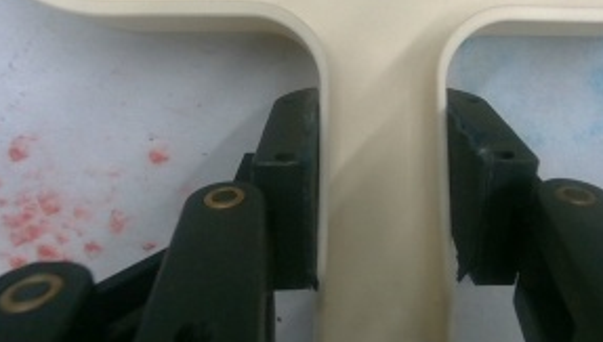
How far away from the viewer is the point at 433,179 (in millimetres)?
98

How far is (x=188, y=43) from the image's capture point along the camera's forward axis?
11.1cm

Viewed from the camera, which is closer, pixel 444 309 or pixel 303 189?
pixel 303 189

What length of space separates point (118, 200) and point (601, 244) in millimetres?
100

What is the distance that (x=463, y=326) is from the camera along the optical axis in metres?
0.105

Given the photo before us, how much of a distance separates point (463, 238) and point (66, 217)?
0.299 ft

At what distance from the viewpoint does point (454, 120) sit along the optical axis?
3.35 inches

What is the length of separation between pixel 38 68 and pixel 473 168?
103mm

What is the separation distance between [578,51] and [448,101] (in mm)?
43

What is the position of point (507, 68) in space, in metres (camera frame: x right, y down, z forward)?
(0.051, -0.025, 0.106)

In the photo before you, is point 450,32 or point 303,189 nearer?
point 303,189

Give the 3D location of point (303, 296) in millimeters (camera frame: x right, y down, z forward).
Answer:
(1, 28, 102)

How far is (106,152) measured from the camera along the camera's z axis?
11.4 centimetres

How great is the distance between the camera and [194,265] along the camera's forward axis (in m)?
0.059

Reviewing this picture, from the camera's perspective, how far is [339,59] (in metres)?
0.102

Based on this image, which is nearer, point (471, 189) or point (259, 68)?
point (471, 189)

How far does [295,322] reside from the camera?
0.340 ft

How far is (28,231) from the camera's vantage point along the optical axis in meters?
0.115

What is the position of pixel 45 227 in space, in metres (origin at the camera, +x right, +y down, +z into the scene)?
(-0.060, 0.013, 0.115)

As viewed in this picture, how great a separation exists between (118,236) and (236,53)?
52 millimetres

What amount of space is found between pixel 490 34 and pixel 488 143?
38 mm
